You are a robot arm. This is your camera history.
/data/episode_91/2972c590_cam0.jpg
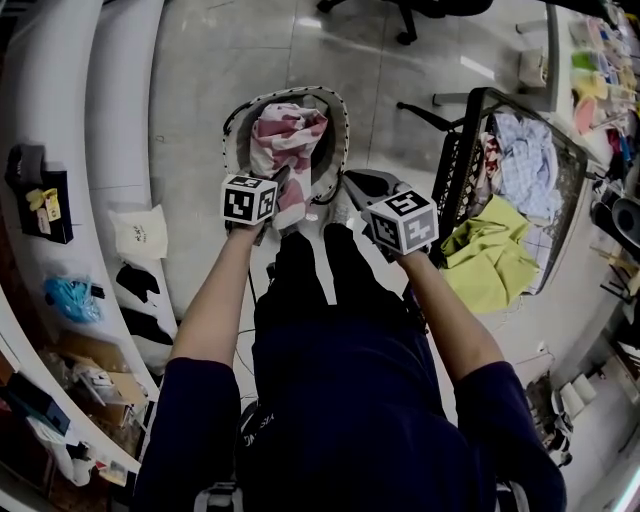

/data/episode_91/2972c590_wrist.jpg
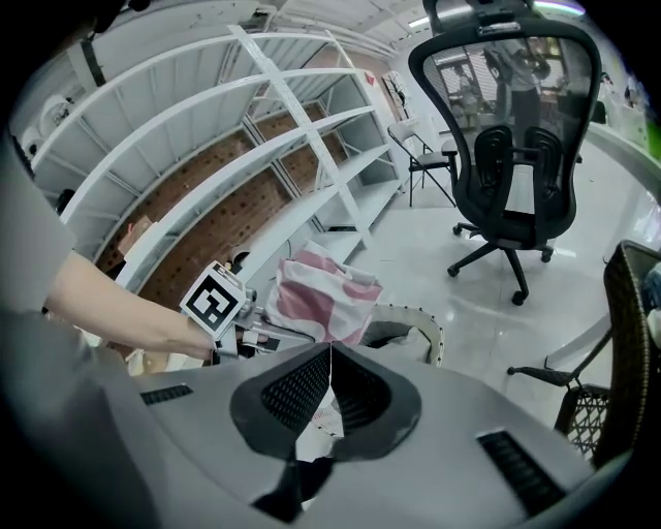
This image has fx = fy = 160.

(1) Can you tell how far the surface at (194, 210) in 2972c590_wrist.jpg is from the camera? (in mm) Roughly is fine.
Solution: 634
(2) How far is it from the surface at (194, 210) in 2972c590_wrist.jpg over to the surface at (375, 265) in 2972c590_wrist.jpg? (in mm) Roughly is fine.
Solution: 1192
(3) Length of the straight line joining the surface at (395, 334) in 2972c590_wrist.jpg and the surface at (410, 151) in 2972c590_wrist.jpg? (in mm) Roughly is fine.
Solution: 2588
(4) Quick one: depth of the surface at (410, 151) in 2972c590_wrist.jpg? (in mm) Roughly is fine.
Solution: 1905
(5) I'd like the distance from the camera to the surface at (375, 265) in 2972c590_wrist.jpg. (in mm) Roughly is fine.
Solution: 1135
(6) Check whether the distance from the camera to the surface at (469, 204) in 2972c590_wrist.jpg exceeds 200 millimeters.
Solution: yes
